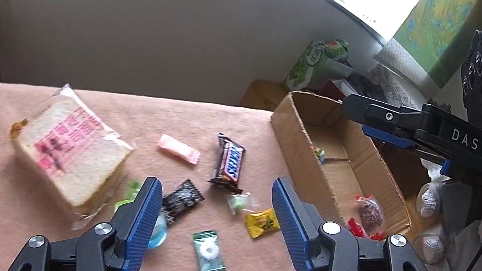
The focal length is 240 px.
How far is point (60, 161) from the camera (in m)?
0.171
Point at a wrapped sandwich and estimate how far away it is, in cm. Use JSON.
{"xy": [70, 157], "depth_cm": 17.7}
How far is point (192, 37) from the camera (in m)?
0.725
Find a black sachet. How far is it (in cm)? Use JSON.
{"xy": [183, 199], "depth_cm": 22.6}
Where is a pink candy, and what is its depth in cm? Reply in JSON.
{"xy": [179, 148], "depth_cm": 27.0}
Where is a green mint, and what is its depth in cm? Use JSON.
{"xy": [208, 252], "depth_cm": 20.1}
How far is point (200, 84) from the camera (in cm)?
89.4
